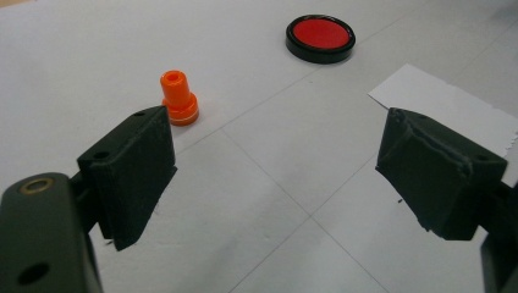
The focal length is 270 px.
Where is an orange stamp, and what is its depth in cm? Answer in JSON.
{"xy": [178, 98], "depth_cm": 18.5}
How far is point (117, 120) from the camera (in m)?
0.202
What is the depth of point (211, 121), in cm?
20.5
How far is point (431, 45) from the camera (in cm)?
27.8
